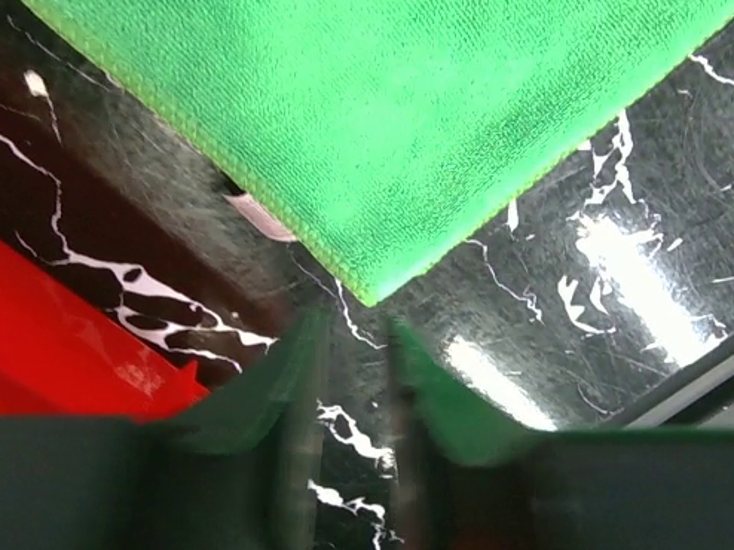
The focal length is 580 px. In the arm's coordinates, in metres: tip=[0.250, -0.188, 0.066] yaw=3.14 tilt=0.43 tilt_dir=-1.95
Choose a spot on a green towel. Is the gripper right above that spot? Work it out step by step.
Green towel: pixel (385, 58)
Where the gripper would land: (337, 272)
Error right in the picture ~ 0.014 m
Error up in the picture ~ 0.062 m
Picture right, in the arm's axes = (cos(yaw), sin(yaw)) = (cos(3.14), sin(3.14)) = (-1.000, 0.002)
Picture up, in the arm's axes = (-sin(yaw), cos(yaw)) = (-0.002, -1.000)
Move = error right * picture right + error up * picture up = 0.014 * (-1.000, 0.002) + 0.062 * (-0.002, -1.000) = (-0.014, -0.062) m
New position = tip + move = (0.250, -0.188) + (-0.014, -0.062) = (0.236, -0.250) m
Length of the move = sqrt((-0.014)**2 + (-0.062)**2) = 0.064 m
Lined up (within 0.02 m)? 0.064 >= 0.02, so no
